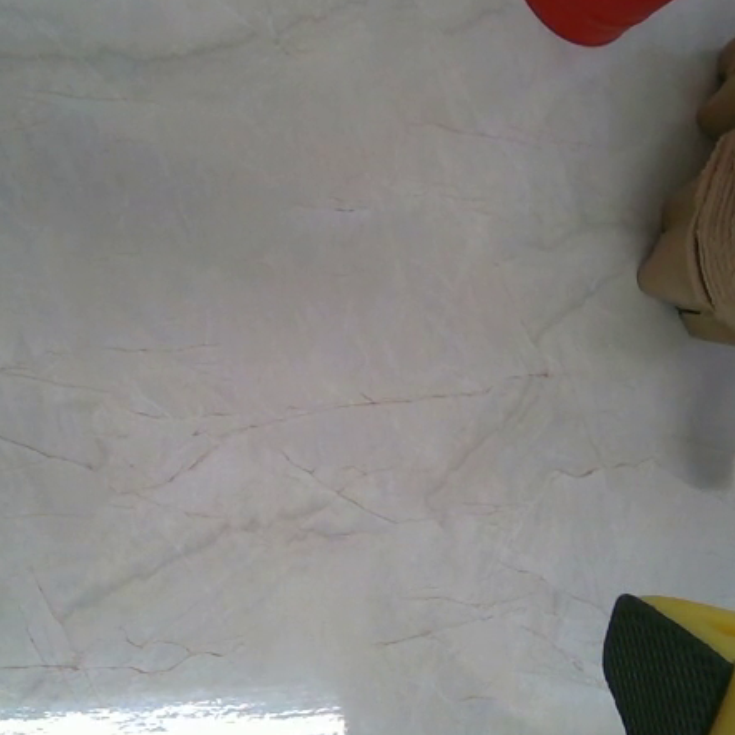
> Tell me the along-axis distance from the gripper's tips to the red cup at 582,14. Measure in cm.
28.5
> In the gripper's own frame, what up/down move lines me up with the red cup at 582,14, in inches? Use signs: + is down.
-3.8
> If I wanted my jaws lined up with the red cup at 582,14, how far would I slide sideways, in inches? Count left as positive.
-5.7
